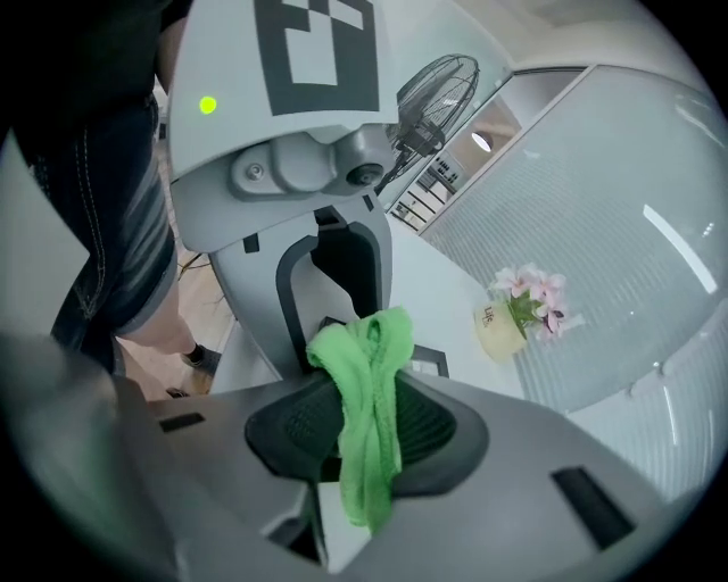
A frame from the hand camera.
the spot at pixel <460, 207> distance from lens: 86 cm
the spot at pixel <323, 235> depth: 14 cm
the spot at pixel <303, 217> depth value: 9 cm
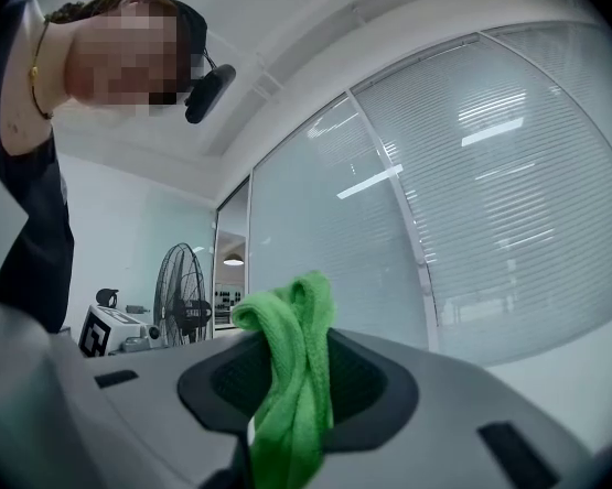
the spot at pixel <444, 236> distance from lens: 45 cm
the spot at pixel <181, 117> depth: 155 cm
the spot at pixel <184, 313> depth value: 70 cm
